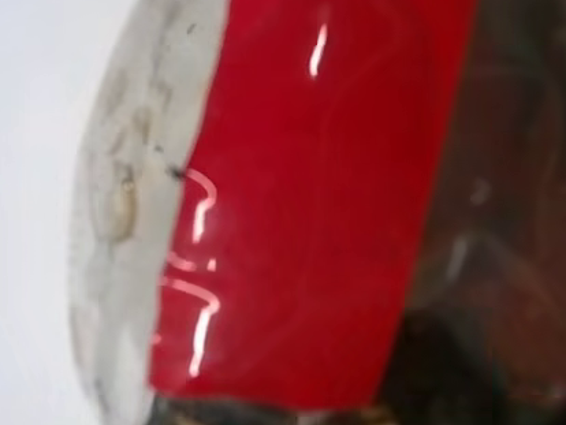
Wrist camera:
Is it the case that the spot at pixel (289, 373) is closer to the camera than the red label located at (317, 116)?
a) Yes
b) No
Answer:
a
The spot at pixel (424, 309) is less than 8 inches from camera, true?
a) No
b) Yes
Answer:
b
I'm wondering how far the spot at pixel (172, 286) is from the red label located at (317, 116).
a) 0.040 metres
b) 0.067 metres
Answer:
a
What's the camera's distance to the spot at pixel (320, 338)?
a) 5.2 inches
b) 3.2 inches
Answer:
b
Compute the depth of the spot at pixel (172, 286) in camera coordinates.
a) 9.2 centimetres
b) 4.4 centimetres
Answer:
a
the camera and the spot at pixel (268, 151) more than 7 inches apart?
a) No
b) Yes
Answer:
a
